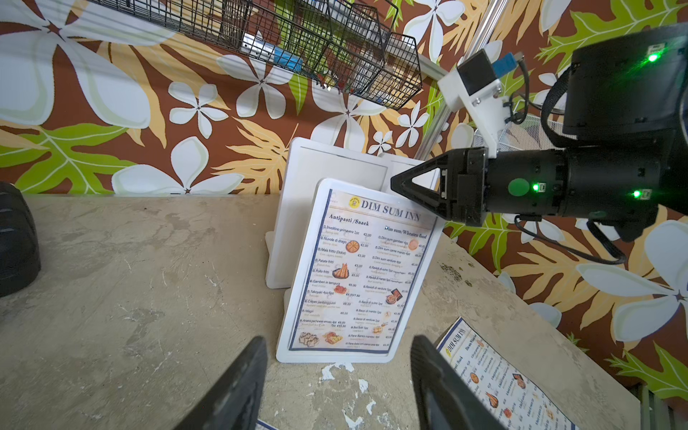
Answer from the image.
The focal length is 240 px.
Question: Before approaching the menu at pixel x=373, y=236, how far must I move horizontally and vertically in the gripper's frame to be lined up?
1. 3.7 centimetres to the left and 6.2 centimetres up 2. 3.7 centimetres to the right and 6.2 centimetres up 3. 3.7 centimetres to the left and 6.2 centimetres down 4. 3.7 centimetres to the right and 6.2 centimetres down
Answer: 4

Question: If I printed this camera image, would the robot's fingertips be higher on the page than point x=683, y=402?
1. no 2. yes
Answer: 2

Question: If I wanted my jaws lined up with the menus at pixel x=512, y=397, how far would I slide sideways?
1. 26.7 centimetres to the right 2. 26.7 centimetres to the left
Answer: 1

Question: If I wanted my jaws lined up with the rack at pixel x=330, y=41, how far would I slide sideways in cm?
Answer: 1.6 centimetres to the left

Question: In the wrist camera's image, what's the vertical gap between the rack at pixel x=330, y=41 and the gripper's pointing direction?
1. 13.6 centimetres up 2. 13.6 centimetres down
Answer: 1

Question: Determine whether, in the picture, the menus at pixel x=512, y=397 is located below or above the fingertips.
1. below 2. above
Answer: 1

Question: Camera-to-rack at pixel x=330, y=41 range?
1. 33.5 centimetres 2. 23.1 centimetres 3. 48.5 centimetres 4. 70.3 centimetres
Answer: 1

